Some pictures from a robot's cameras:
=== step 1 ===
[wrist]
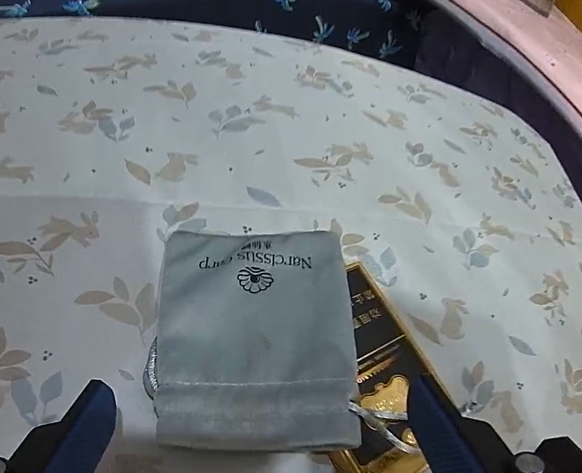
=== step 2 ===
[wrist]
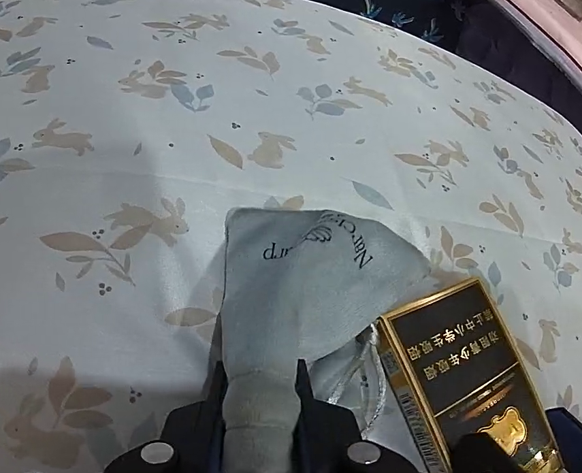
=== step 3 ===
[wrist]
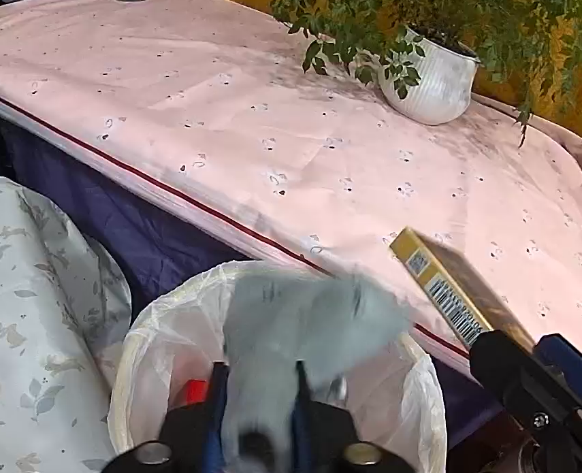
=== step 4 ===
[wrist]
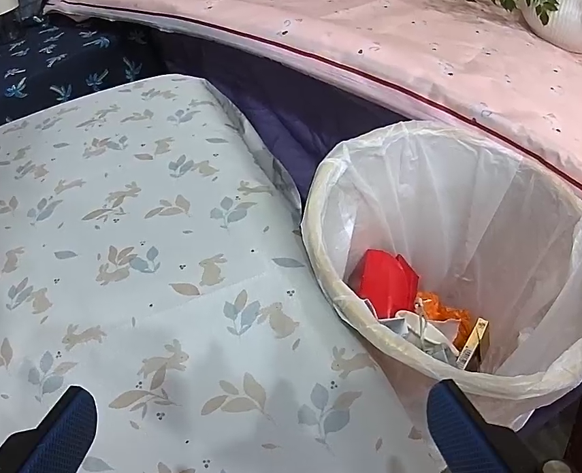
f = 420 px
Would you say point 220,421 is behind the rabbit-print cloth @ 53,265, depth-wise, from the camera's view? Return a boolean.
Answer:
False
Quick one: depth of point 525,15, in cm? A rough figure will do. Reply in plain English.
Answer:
Point 525,15 sits about 57 cm away.
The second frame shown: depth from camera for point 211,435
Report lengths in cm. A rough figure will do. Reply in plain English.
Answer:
It's 8 cm away.
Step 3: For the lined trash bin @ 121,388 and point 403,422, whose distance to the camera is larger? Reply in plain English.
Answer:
Point 403,422 is more distant.
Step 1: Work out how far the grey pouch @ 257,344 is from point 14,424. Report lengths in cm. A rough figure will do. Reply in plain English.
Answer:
It comes to 10 cm.
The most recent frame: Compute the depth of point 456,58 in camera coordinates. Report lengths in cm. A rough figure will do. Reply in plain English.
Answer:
About 44 cm from the camera.
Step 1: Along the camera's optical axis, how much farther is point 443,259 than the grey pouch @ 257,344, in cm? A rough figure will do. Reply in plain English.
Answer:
7 cm farther.
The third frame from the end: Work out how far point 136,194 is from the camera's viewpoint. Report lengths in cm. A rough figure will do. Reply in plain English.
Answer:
It's 15 cm away.
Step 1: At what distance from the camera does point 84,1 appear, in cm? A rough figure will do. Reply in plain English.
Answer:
37 cm or so.
